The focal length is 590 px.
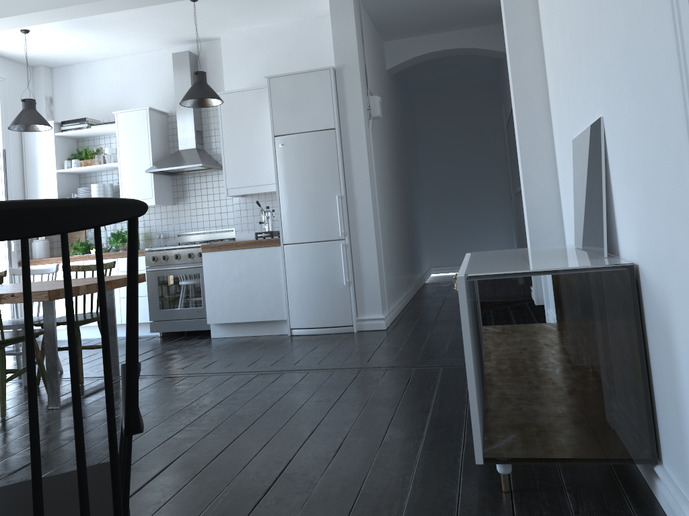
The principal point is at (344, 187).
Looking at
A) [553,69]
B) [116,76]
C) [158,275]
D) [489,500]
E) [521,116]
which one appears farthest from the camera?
[116,76]

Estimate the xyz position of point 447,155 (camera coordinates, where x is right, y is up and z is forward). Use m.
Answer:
(1.72, 0.53, 9.89)

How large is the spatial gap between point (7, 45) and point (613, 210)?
6165 mm

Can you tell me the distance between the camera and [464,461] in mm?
2254

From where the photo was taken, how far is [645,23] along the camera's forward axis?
152 cm

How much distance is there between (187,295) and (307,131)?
2.00m

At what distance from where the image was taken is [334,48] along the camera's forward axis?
540 centimetres

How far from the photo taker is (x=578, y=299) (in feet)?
24.2

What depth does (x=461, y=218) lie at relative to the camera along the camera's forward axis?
9.80 m

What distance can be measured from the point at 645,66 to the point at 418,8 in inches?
189

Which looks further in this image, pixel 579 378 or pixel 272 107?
pixel 579 378

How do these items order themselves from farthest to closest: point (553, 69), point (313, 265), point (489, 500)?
1. point (313, 265)
2. point (553, 69)
3. point (489, 500)

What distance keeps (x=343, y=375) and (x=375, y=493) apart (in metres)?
1.68

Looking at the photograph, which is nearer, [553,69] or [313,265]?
[553,69]

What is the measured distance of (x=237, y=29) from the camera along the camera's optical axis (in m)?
6.24

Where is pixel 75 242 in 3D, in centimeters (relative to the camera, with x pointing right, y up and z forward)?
(-308, -64, 678)

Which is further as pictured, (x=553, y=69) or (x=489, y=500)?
(x=553, y=69)

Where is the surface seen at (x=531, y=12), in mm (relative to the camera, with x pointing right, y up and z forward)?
(1135, 1062, 3588)

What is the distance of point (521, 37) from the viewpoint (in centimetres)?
360

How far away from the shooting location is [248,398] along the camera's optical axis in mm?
3390

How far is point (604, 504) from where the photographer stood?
1833mm

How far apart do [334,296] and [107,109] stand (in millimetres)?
3587

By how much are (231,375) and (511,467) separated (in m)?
2.42
